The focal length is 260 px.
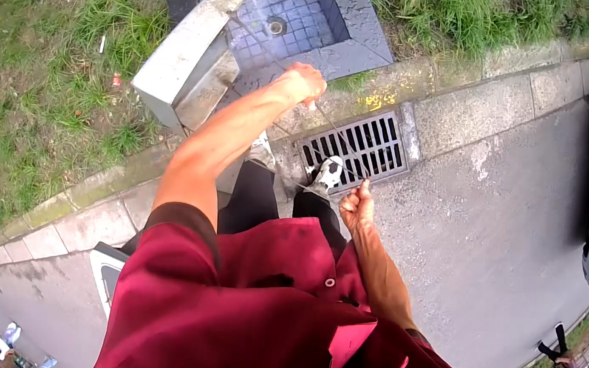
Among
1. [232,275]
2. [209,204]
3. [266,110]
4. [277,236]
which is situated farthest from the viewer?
[277,236]

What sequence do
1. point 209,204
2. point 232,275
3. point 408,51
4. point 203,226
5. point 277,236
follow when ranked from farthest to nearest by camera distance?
point 408,51 → point 277,236 → point 232,275 → point 209,204 → point 203,226

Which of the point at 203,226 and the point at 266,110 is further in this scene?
the point at 266,110

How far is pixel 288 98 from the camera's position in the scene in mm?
369

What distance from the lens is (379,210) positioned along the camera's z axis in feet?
4.19

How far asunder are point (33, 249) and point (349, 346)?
9.212ft

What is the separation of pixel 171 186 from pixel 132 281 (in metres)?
0.11

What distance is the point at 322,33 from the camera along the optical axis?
938 mm

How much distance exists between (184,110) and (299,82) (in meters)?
0.43

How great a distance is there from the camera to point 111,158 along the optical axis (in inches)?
43.21

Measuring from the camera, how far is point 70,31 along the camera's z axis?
2.439ft

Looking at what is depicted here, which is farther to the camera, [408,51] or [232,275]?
[408,51]

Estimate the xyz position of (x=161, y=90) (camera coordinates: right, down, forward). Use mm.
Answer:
(-229, -165, 391)

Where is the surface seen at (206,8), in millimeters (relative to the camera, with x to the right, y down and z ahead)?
(-162, -343, 400)

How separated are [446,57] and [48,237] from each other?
2.97 m

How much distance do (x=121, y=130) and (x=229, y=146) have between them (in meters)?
1.05

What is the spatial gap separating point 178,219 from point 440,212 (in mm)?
1407

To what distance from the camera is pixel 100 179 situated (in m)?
1.20

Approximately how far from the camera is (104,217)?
4.288 feet

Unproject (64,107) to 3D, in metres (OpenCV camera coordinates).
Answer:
(-1.198, -0.398, 0.922)

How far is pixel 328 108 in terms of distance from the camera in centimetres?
107.1

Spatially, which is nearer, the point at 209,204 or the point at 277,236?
the point at 209,204

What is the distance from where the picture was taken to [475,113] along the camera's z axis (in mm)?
1097
